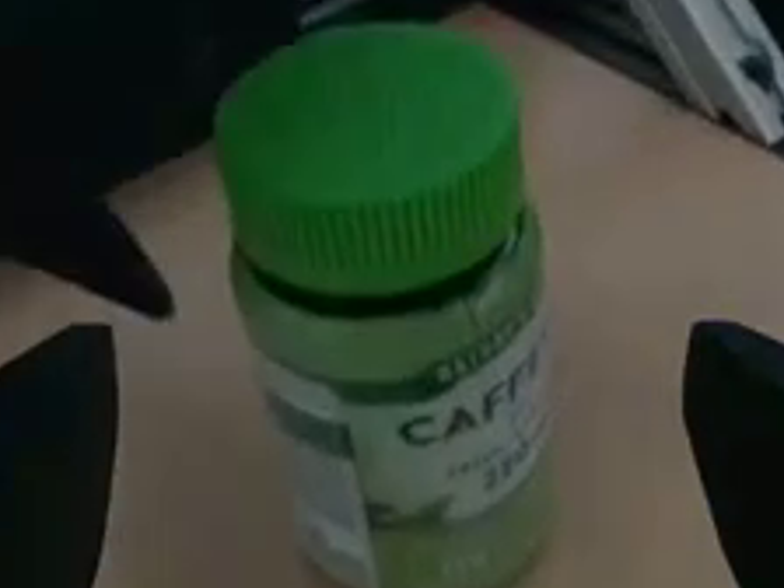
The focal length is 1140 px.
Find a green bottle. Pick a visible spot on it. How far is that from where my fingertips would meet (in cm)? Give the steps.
Where the fingertips would meet: at (409, 380), depth ≈ 11.0 cm
Green bottle: at (386, 365), depth ≈ 15.8 cm
Forward = object depth - fingertip depth = 15.8 - 11.0 = 4.8 cm
Right of the fingertips ≈ 0.1 cm
Down from the fingertips ≈ 0.7 cm
Distance = √(forward² + right² + down²) = √(4.8² + 0.1² + 0.7²) = 4.9 cm
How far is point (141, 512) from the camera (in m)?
0.216
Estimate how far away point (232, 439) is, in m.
0.226
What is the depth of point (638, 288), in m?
0.241
